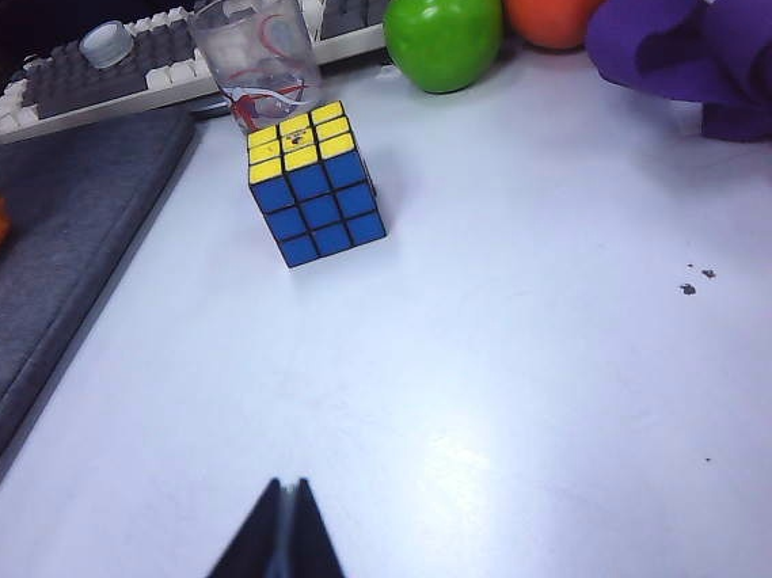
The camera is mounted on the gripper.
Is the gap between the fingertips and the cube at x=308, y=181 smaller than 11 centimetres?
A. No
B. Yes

A

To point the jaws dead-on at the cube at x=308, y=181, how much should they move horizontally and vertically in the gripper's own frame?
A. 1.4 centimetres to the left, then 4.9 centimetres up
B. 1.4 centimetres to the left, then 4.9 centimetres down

B

